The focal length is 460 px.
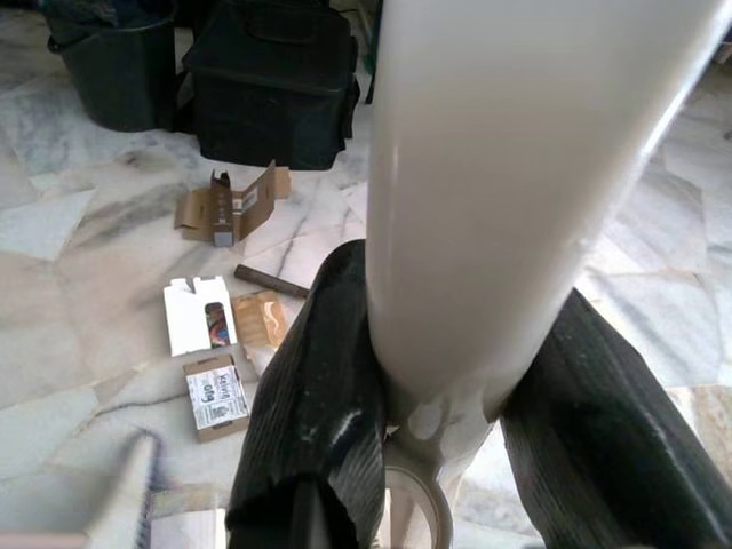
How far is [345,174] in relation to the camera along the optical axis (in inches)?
49.14

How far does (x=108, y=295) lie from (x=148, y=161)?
0.402 m

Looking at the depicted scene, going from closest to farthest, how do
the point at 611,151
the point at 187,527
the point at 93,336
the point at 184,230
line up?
the point at 611,151
the point at 187,527
the point at 93,336
the point at 184,230

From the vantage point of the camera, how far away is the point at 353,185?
1.224 meters

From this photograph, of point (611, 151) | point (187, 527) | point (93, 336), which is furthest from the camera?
point (93, 336)

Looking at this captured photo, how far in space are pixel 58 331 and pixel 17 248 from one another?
22.1 centimetres

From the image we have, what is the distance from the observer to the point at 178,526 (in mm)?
671

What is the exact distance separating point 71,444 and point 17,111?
35.45 inches

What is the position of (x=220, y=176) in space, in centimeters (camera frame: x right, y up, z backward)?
(-33.6, 21.3, -106.3)

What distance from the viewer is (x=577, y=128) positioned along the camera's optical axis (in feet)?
0.202

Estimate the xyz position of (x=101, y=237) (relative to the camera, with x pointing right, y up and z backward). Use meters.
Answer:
(-0.556, 0.067, -0.966)

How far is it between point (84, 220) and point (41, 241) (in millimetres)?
90

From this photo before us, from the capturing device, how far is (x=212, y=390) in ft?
2.548

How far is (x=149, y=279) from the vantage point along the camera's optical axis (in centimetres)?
92.6

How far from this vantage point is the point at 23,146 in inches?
42.70

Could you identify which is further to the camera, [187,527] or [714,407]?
[714,407]

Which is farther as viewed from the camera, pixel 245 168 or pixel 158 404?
pixel 245 168

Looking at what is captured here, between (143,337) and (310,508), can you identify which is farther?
(143,337)

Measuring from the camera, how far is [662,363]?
1.042m

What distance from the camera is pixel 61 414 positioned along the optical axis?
2.451 ft

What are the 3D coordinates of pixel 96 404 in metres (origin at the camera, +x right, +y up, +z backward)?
(-0.448, -0.224, -0.765)

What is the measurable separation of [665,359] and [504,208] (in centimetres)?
119.9
